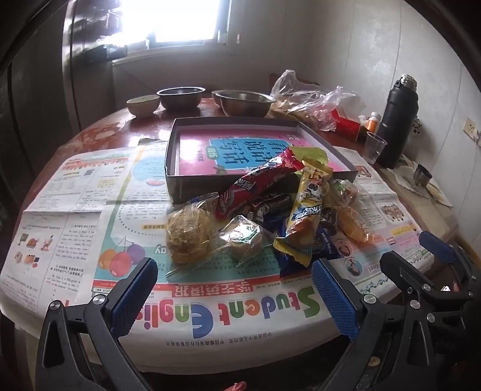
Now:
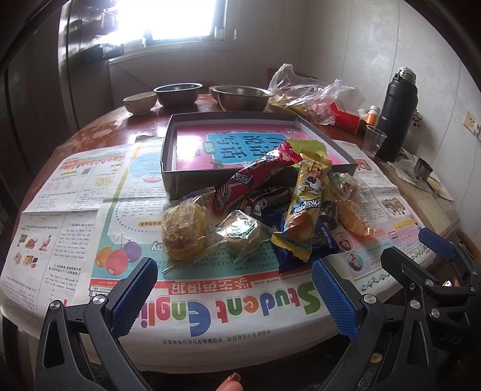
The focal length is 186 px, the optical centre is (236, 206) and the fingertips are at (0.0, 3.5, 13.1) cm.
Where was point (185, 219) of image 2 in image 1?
[189, 223]
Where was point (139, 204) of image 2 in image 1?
[143, 207]
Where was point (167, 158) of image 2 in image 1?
[170, 162]
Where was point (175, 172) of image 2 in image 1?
[178, 177]
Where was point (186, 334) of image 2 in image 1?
[189, 335]
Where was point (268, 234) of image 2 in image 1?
[269, 239]
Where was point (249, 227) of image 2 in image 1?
[252, 232]
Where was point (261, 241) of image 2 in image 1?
[263, 246]
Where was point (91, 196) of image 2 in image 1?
[94, 197]
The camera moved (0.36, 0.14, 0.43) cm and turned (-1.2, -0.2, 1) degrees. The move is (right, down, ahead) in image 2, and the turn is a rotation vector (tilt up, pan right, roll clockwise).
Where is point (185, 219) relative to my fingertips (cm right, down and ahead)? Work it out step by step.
Match in image 1: (189, 223)
Lens distortion: small
Corrected for the turn = (189, 223) rotated by (1.2, 0.2, -1) degrees = (190, 220)
Disparity in x = 190 − 185 = 5 px, too small to triangulate
Depth by eye ≈ 15.8 cm
Right of the camera ≈ -4.5 cm
Down from the camera ≈ 1.1 cm
Offset = (right, down, depth) − fingertips = (-4.5, 1.1, 15.8) − (0.0, 3.5, 13.1) = (-4.5, -2.4, 2.7) cm
Between the fingers? no
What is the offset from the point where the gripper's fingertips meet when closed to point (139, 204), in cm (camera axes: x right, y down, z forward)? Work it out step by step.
Match in image 1: (143, 207)
Lens distortion: too large to triangulate
Depth by eye ≈ 20.8 cm
Right of the camera ≈ -12.0 cm
Down from the camera ≈ -0.2 cm
Offset = (right, down, depth) − fingertips = (-12.0, -0.2, 20.8) − (0.0, 3.5, 13.1) = (-12.0, -3.7, 7.7) cm
Between the fingers? no
